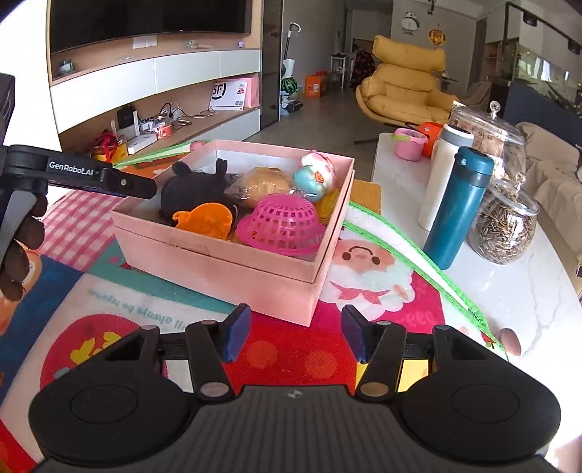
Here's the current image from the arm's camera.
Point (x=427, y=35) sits 139.8 in from the camera.
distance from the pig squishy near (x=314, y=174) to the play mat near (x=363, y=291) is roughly 5.0 in
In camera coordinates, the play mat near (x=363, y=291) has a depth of 9.3 in.
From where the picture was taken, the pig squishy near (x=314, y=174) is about 10.8 in away.
